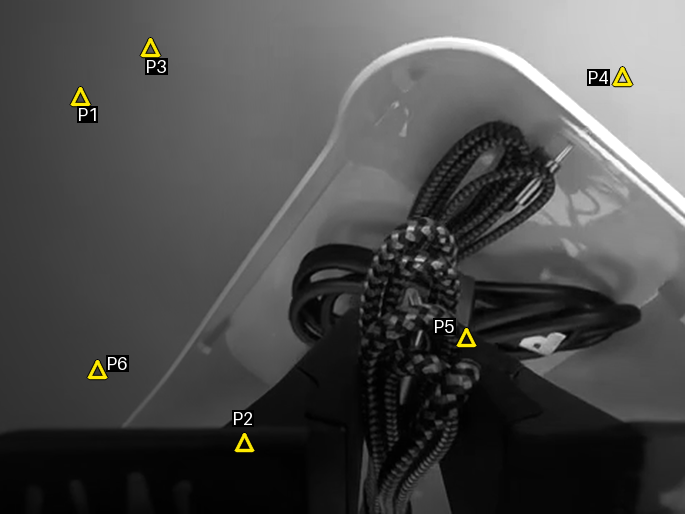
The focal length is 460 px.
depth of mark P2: 0.035 m
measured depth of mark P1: 0.186 m
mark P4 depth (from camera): 0.139 m
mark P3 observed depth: 0.168 m
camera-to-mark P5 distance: 0.087 m
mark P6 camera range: 0.266 m
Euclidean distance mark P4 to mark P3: 0.160 m
